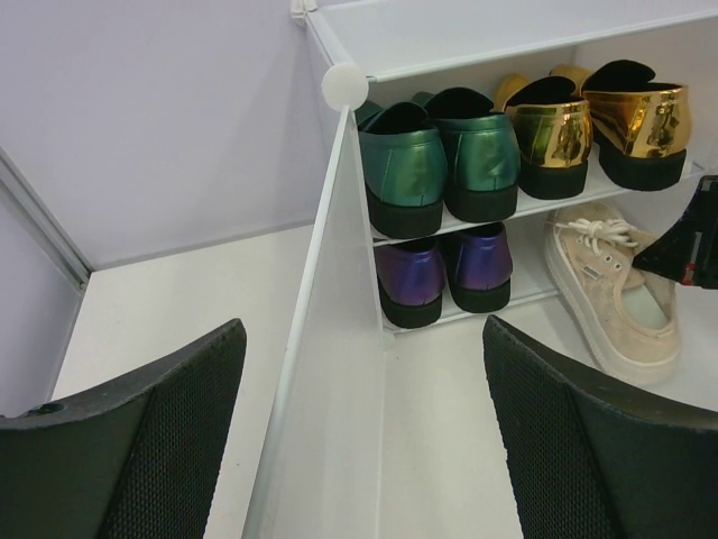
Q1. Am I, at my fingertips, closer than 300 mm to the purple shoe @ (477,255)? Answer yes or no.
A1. No

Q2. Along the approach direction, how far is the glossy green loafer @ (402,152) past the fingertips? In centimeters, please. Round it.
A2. 26 cm

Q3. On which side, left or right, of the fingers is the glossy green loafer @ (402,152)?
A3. Right

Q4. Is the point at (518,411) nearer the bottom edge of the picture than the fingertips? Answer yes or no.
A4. Yes

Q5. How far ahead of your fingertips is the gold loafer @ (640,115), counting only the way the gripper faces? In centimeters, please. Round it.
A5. 32 cm

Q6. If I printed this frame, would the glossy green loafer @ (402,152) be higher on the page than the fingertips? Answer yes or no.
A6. Yes

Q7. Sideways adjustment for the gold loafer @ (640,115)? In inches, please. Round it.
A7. 11 in to the right

